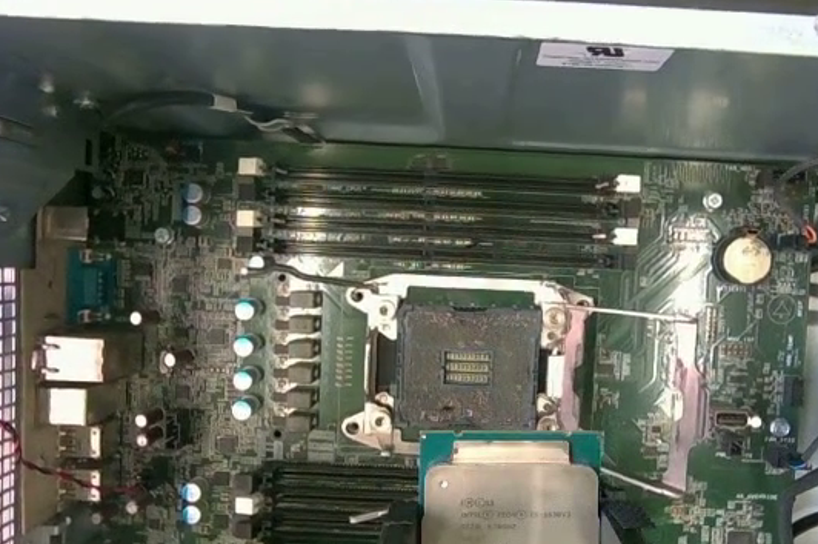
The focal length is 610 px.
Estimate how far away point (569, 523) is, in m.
0.148
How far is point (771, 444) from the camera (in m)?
0.261
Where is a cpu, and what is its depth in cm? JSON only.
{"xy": [511, 537], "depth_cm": 14.9}
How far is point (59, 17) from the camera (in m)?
0.104
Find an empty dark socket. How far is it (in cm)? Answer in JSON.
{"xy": [468, 368], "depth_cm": 25.6}
